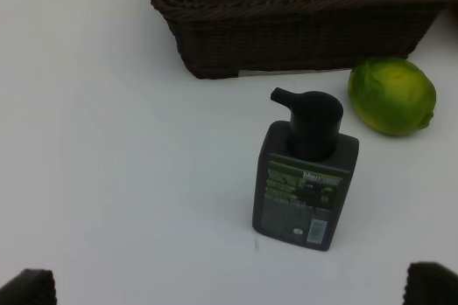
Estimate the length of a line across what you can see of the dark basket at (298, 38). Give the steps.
Actual size ~ 26.1 cm
Edges: (157, 10), (442, 10)
Size in the image = 442 - 157 = 285 px
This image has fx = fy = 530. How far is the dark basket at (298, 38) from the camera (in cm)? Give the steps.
Distance from the camera = focal length * actual size / size in the image = 530 * 26.1 / 285 = 48.5 cm
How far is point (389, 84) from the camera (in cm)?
46.3
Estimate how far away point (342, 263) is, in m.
0.408
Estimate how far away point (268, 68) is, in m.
0.537
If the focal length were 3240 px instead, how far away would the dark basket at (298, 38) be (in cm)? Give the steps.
Distance from the camera = focal length * actual size / size in the image = 3240 * 26.1 / 285 = 296.7 cm
